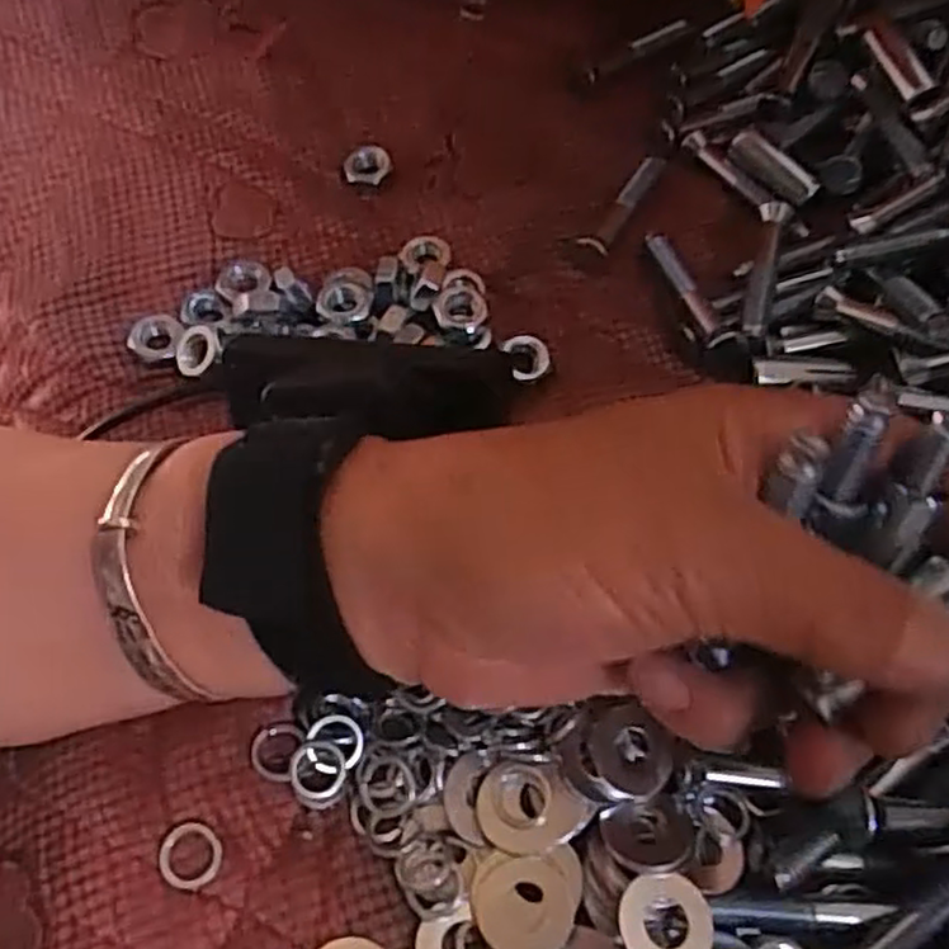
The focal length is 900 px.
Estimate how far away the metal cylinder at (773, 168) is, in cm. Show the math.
Opposite edges: (733, 138), (811, 198)
Actual span ≈ 3.5 cm
Span in the image = √((811 - 733)² + (198 - 138)²) = 98 px
Distance from the camera = focal length × actual span / span in the image = 900 × 3.5 / 98 = 32.1 cm
